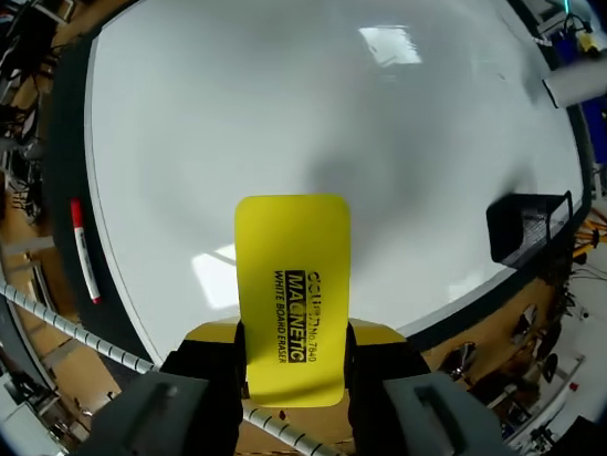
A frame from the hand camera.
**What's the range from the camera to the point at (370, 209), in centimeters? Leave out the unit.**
21.2

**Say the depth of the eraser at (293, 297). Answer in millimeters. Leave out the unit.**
88

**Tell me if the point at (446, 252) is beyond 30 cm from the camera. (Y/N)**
N

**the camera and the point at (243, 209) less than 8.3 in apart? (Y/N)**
Y

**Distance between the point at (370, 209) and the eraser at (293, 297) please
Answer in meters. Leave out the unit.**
0.148

